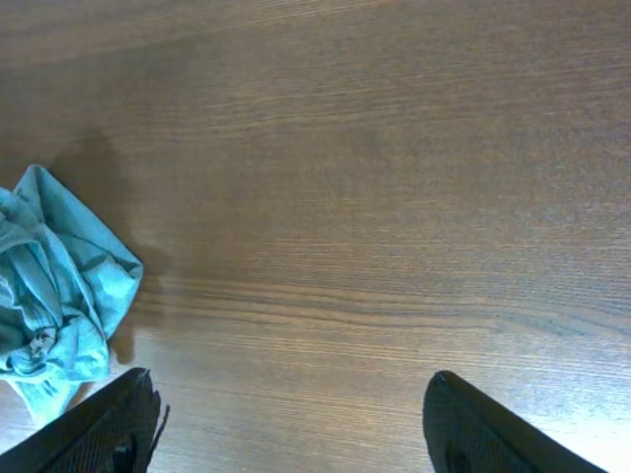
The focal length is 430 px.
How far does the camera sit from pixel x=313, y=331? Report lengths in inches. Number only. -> 14.8
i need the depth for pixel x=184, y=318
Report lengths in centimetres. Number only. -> 40.5
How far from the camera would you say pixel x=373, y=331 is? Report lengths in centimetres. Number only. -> 36.5
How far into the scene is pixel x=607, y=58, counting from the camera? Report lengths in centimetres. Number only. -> 32.9
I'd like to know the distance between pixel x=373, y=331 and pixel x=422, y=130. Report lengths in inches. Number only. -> 6.8
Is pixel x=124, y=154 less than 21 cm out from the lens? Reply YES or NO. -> NO
